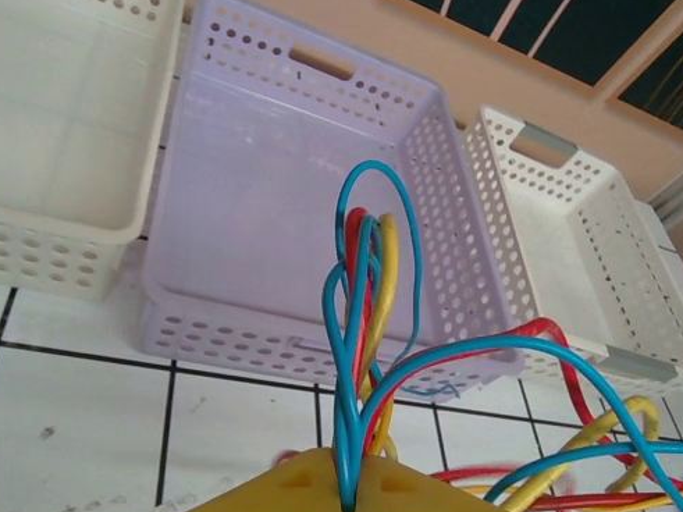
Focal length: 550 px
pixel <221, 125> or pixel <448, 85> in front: Pixel <221, 125>
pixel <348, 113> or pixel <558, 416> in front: Pixel <558, 416>
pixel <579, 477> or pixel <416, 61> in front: Pixel <579, 477>
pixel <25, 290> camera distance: 330 mm
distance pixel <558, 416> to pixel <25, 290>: 427 mm
